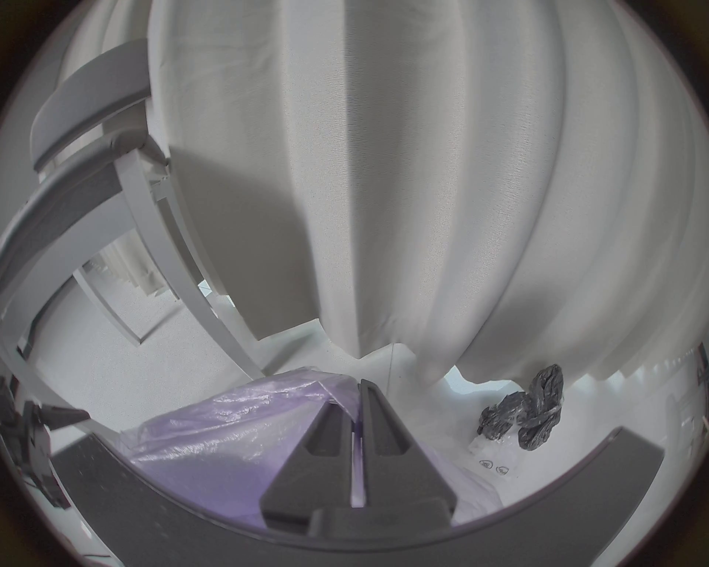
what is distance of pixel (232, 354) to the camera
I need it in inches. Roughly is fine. 11
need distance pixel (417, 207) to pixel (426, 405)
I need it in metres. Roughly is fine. 0.34
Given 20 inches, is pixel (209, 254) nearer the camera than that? yes
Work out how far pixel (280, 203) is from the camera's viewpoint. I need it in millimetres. 261
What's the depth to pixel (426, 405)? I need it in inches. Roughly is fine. 12
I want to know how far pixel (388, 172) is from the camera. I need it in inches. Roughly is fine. 7
